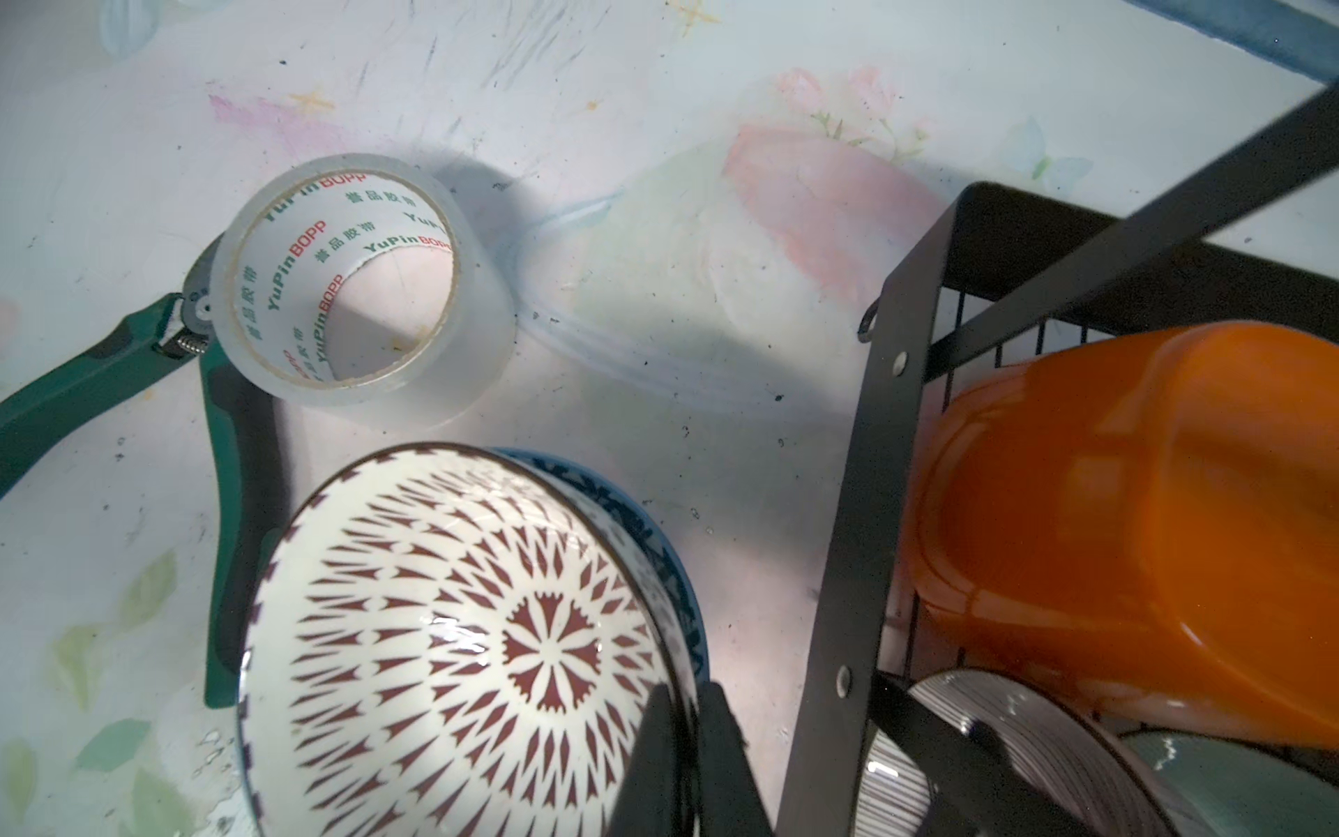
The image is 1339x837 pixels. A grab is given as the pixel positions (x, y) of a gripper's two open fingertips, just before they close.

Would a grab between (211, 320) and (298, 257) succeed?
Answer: No

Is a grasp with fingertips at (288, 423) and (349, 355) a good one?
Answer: Yes

